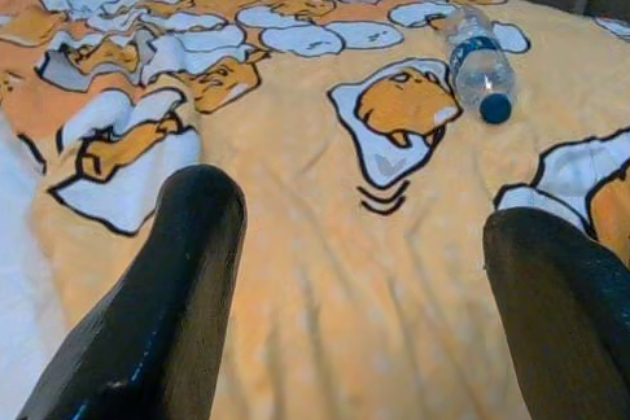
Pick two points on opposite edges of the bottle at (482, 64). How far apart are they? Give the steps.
Physical size ≈ 6.4 cm
Opposite edges: (448, 80), (504, 54)
Size in the image = √((504 − 448)² + (80 − 54)²) = 62 px
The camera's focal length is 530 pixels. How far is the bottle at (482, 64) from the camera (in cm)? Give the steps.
Depth = focal length × physical size / size in the image = 530 × 6.4 / 62 = 54.7 cm
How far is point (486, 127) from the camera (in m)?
0.51
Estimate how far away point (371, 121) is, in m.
0.51
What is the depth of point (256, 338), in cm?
29.9
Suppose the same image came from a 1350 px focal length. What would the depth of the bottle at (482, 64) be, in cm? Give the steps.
Depth = focal length × physical size / size in the image = 1350 × 6.4 / 62 = 139.4 cm
